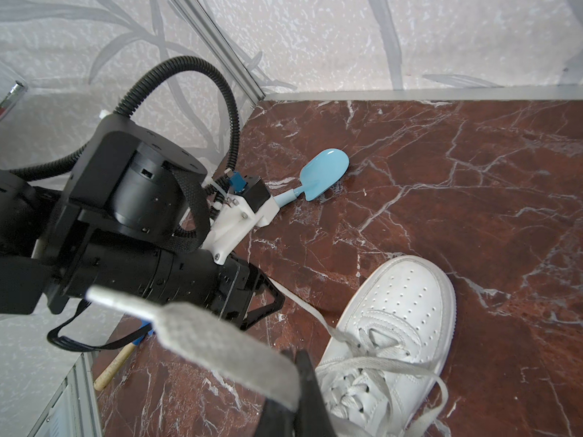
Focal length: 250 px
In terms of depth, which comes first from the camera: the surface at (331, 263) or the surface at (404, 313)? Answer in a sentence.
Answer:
The surface at (404, 313) is the nearer one.
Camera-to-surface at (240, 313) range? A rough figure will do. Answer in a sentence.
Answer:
It's 24 cm away.
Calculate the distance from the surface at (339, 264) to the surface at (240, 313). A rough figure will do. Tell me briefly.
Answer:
Looks like 15 cm.
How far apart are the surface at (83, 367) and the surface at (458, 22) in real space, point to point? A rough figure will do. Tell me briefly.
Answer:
Somewhere around 90 cm.
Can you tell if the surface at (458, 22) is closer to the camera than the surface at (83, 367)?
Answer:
yes
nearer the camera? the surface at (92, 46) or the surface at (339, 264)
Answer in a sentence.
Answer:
Pretty sure it's the surface at (339, 264).
